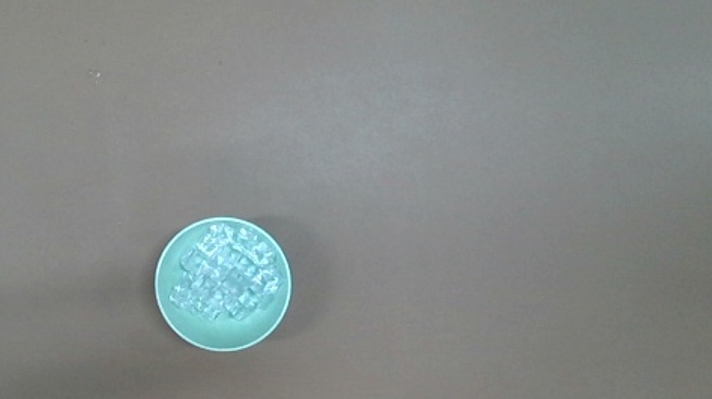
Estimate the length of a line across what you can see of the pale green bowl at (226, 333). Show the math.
Real size ≈ 13.8 cm
Opposite edges: (155, 284), (290, 284)
Apparent size = 290 - 155 = 135 px
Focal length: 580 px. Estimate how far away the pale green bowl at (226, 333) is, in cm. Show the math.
Depth = focal length · real size / apparent size = 580 · 13.8 / 135 = 59.3 cm
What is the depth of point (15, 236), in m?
0.620
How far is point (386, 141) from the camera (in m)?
0.611
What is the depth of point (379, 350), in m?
0.640
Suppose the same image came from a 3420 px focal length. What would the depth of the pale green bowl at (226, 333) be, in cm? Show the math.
Depth = focal length · real size / apparent size = 3420 · 13.8 / 135 = 349.6 cm
